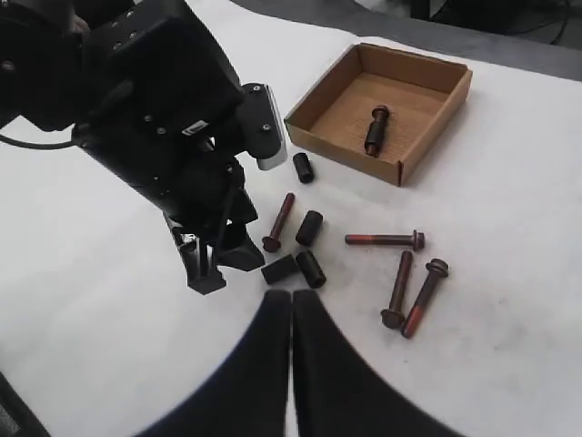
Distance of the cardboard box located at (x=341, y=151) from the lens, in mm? about 477 mm
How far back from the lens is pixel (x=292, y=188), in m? about 0.495 m
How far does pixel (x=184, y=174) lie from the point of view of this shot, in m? about 0.299 m
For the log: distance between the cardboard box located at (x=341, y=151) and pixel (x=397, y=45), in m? about 0.222 m
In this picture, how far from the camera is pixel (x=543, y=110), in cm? about 48.3 cm
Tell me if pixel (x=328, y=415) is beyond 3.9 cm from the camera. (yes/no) yes
